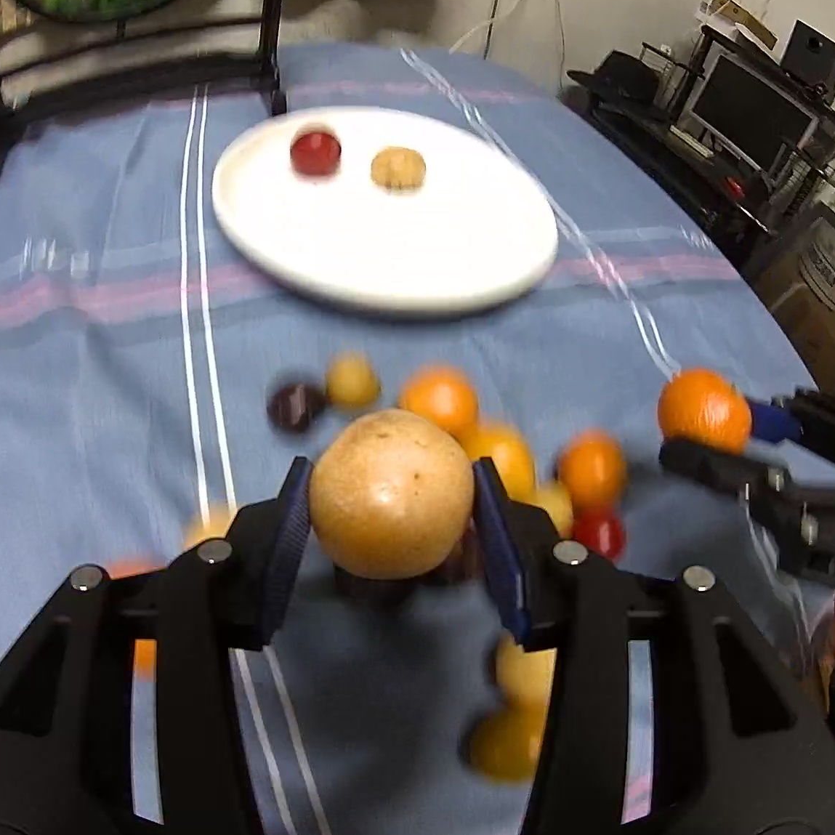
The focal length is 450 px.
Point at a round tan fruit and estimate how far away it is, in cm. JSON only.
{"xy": [391, 493], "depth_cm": 9.9}
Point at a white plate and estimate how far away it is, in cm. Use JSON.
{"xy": [391, 254], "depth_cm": 30.1}
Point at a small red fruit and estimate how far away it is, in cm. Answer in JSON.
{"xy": [316, 154], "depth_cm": 31.8}
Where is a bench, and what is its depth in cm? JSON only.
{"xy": [27, 400], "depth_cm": 18.4}
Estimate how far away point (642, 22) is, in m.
1.021
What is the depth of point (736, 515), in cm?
21.6
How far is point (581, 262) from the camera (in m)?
0.334
